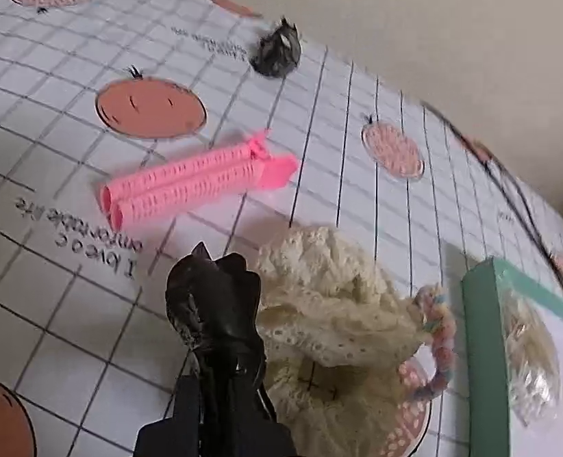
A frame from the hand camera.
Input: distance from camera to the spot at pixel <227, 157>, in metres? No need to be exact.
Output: The spot at pixel <227, 157> sits about 0.21 metres away.
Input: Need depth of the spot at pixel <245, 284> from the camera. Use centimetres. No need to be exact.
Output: Around 15 centimetres.
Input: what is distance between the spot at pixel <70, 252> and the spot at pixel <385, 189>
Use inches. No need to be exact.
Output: I'd say 9 inches.
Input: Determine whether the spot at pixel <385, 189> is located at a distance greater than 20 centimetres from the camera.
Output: Yes
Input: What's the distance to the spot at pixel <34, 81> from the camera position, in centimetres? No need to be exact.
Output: About 22 centimetres.
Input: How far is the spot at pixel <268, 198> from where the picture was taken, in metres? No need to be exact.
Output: Maybe 0.24 metres.
